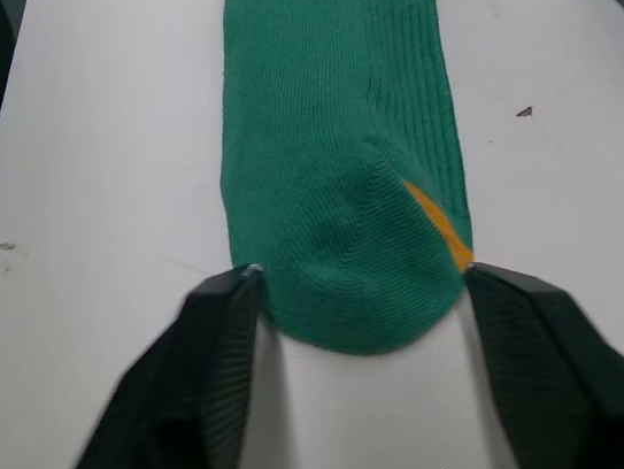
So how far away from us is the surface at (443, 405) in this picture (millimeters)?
approximately 100 mm
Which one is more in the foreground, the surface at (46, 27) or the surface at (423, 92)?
the surface at (423, 92)
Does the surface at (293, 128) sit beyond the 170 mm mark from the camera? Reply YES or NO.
NO
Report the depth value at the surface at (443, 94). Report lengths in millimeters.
approximately 130 mm
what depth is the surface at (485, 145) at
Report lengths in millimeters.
approximately 129 mm
